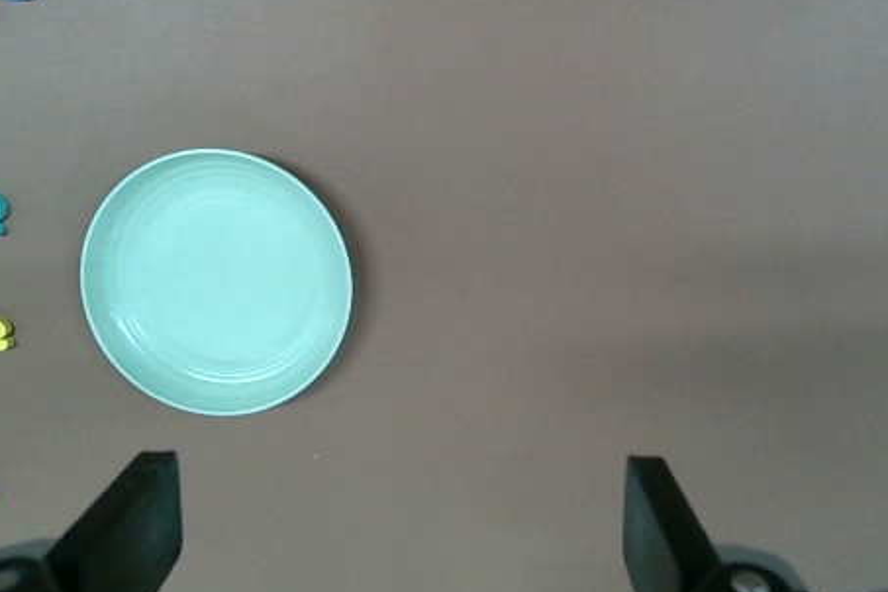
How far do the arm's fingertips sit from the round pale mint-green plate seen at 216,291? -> About 443 mm from the round pale mint-green plate seen at 216,291.
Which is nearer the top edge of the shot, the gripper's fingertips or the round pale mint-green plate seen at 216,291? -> The round pale mint-green plate seen at 216,291 is nearer the top of the shot than the gripper's fingertips.
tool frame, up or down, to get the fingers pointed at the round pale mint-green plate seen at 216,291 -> For pointing at the round pale mint-green plate seen at 216,291, the required vertical shift in the gripper's frame is down.
